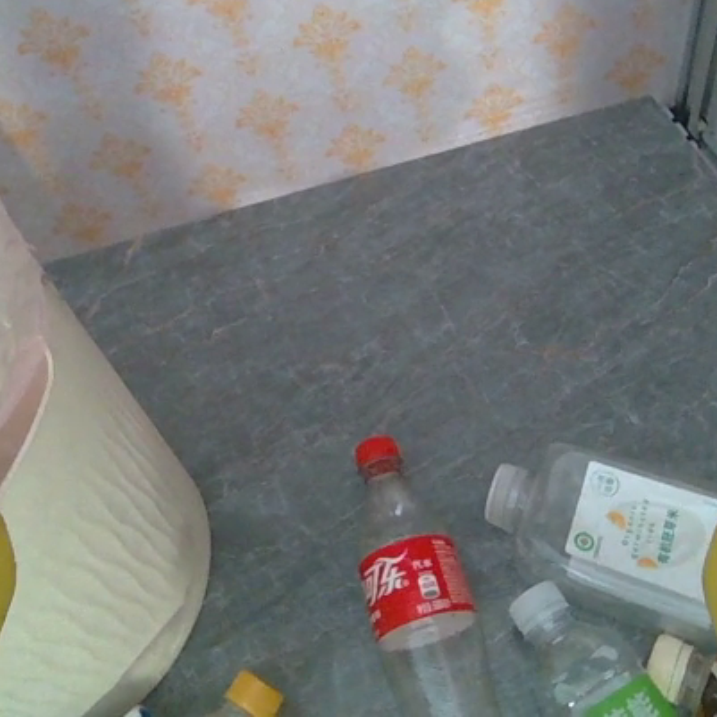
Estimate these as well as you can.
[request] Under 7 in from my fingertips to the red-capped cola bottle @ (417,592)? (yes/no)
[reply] No.
